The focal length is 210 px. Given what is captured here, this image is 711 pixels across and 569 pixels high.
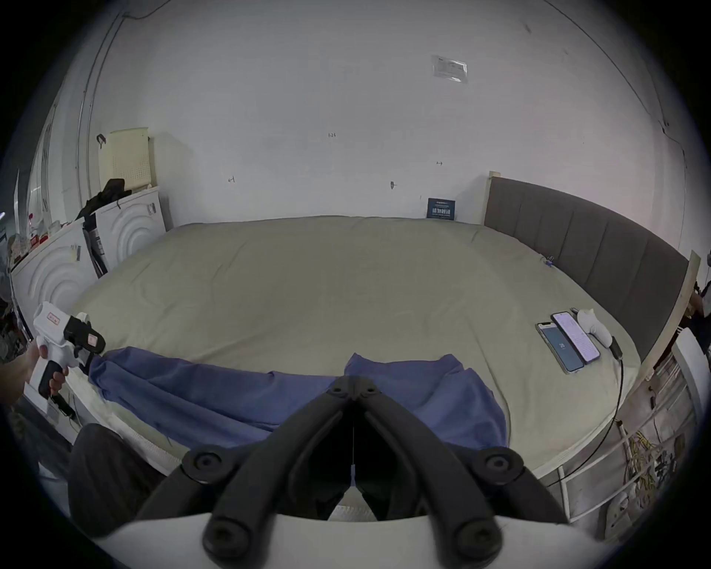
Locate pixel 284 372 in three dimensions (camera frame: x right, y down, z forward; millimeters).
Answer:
(-102, 126, 276)

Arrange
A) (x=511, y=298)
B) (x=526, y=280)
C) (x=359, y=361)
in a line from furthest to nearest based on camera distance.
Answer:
1. (x=526, y=280)
2. (x=511, y=298)
3. (x=359, y=361)

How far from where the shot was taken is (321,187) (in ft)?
3.576

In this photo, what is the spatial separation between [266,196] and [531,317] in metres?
1.325

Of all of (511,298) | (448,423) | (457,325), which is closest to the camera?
(448,423)

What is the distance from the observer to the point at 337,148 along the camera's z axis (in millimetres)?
981

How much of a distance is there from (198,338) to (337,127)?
1.135m

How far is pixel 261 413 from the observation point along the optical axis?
8.13 inches

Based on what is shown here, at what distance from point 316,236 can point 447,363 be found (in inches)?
25.55

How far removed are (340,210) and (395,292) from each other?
2.781ft

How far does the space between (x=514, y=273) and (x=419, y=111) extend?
98.0 centimetres

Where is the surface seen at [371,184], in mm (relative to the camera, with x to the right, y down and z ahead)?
(87, -558, 1086)

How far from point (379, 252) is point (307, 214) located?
2.306 feet

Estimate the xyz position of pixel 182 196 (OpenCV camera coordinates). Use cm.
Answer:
(-122.0, -62.4, 105.9)

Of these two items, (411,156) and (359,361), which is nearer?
(359,361)

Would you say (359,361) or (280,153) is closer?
(359,361)

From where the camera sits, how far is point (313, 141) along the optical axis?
0.956 m

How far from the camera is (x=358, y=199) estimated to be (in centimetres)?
112.7

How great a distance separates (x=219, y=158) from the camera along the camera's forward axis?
3.161 ft

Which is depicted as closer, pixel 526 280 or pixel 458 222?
pixel 526 280

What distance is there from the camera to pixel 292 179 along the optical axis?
1.060 m

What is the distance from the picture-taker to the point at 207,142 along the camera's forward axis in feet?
2.948

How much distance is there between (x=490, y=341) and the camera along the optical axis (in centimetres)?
32.5
